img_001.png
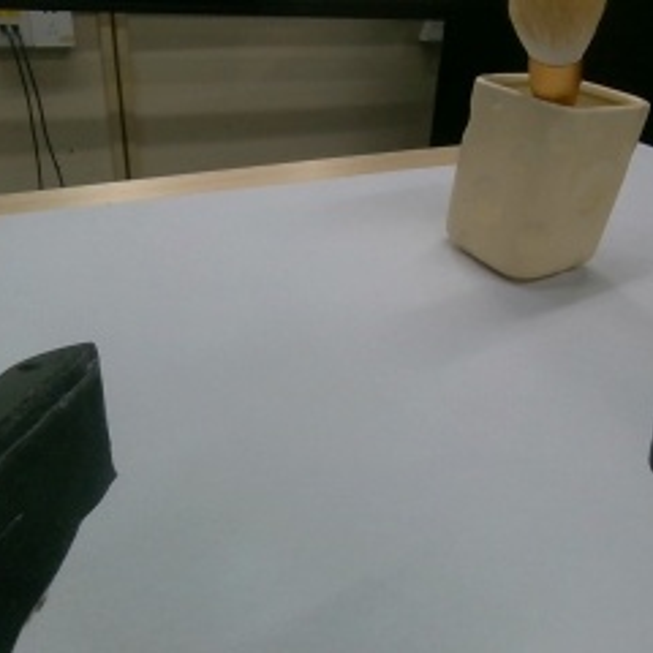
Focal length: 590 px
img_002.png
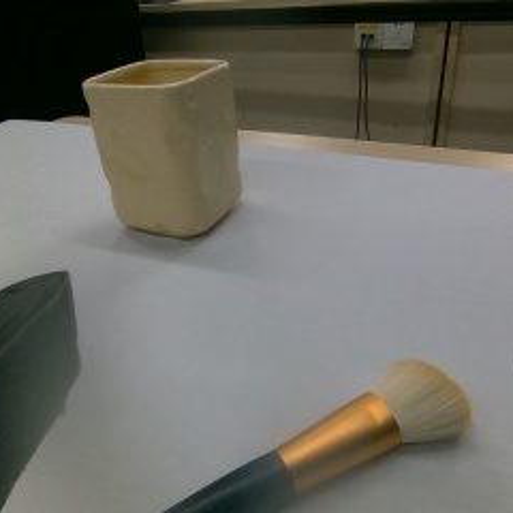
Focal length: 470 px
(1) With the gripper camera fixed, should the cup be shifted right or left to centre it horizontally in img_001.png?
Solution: left
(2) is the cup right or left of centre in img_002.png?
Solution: left
